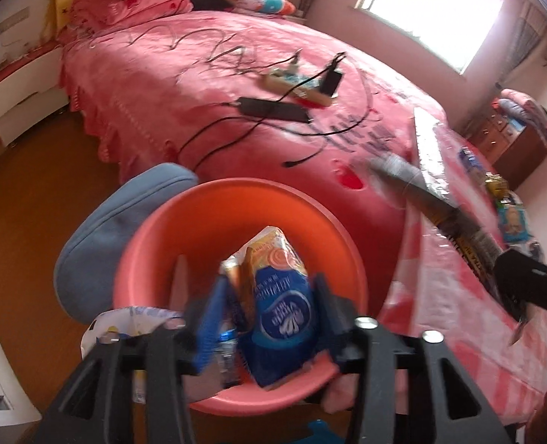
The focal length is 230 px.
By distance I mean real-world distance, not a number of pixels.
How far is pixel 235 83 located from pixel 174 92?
0.135 meters

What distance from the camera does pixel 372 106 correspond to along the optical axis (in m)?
0.565

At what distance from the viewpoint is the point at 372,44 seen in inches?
73.77

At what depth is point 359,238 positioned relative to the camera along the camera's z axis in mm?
283

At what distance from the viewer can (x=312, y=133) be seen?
37.4 cm

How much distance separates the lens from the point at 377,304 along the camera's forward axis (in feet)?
0.858

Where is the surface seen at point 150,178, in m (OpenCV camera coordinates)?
(-0.148, -0.052, 0.246)

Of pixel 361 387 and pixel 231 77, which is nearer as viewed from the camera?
pixel 361 387

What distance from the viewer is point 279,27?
1.047 m

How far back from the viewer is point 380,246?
0.279m

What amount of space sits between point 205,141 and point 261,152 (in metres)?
0.094

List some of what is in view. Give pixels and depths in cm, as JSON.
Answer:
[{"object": "orange bin", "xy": [214, 216], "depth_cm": 24.8}, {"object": "blue cushion", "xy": [97, 238], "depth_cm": 19.3}, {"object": "blue tissue pack", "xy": [280, 306], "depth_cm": 10.0}, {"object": "pink bed", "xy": [198, 87], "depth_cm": 38.3}]

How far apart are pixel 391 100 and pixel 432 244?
0.710 metres

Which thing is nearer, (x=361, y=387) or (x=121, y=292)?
(x=361, y=387)

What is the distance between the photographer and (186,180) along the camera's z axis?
287mm

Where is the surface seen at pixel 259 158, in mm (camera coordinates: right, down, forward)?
(-19, -91, 320)

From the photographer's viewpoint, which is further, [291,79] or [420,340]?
[291,79]

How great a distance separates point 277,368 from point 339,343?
0.130 feet
